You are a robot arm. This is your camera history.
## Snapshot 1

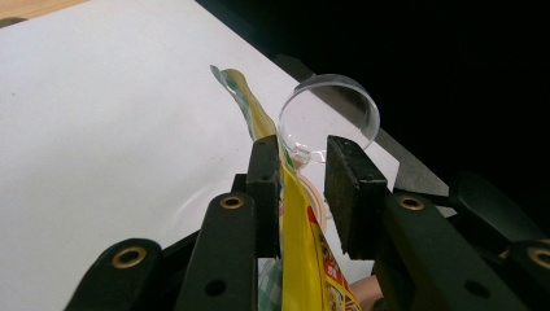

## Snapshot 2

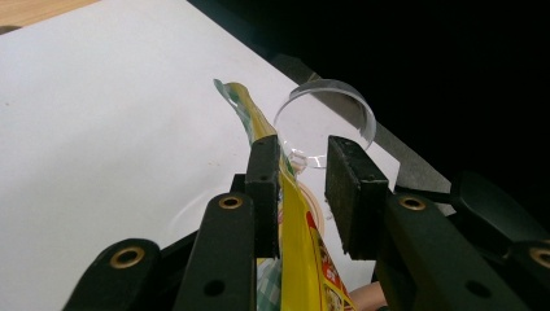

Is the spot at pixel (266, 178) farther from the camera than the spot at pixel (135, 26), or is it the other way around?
I'd go with the spot at pixel (135, 26).
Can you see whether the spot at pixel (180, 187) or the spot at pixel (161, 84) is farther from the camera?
The spot at pixel (161, 84) lies farther out.
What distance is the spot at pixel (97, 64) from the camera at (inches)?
The spot at pixel (97, 64) sits about 13.1 in away.
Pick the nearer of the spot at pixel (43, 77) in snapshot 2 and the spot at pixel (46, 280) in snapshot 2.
The spot at pixel (46, 280) in snapshot 2 is closer.
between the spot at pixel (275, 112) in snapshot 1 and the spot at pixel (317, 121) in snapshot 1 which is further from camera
The spot at pixel (275, 112) in snapshot 1 is further away.
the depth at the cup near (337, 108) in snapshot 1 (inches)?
8.8 in from the camera.
